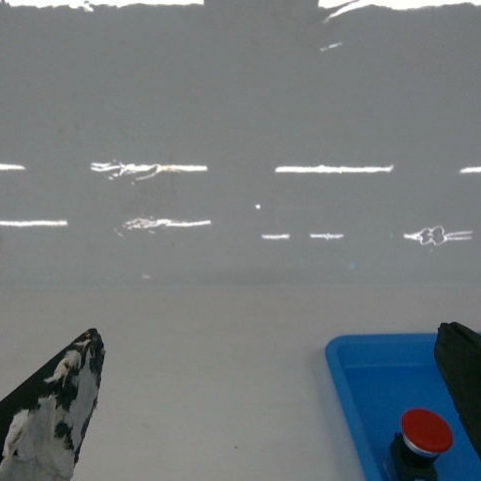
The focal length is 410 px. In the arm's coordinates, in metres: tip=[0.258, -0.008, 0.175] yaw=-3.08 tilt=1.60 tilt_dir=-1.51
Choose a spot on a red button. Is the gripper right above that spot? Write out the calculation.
Red button: pixel (426, 430)
Going straight down, the gripper lands: below the picture
Offset right in the picture ≈ 0.143 m
Offset up in the picture ≈ 0.129 m
Picture right, in the arm's axes = (cos(yaw), sin(yaw)) = (cos(-3.08), sin(-3.08)) = (-0.998, -0.062)
Picture up, in the arm's axes = (-sin(yaw), cos(yaw)) = (0.062, -0.998)
Move = offset right × picture right + offset up × picture up = 0.143 × (-0.998, -0.062) + 0.129 × (0.062, -0.998) = (-0.135, -0.138) m
Goal = tip + move = (0.258, -0.008) + (-0.135, -0.138) = (0.123, -0.146) m
Distance to move = √((-0.135)² + (-0.138)²) = 0.193 m
Lined up (within 0.02 m)? 0.193 ≥ 0.02, so no
